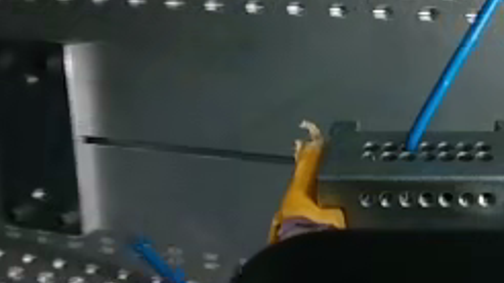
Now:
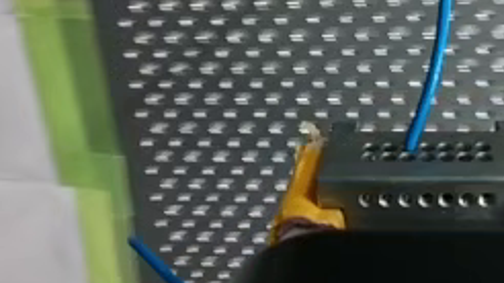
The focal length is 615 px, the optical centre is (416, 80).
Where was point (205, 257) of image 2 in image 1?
out of view
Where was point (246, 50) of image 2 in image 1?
out of view
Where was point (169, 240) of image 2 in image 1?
out of view
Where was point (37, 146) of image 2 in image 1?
out of view
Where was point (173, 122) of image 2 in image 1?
out of view
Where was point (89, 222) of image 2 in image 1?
out of view
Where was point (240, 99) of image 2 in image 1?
out of view
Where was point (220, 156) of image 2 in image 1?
out of view
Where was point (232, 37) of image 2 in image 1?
out of view
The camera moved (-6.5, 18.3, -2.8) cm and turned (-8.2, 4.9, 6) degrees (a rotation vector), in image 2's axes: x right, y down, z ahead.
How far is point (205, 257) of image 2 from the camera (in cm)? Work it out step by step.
In image 1: out of view, so can't triangulate
Estimated depth ≈ 43.0 cm
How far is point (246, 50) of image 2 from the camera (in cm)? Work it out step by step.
In image 1: out of view, so can't triangulate
Estimated depth ≈ 37.6 cm
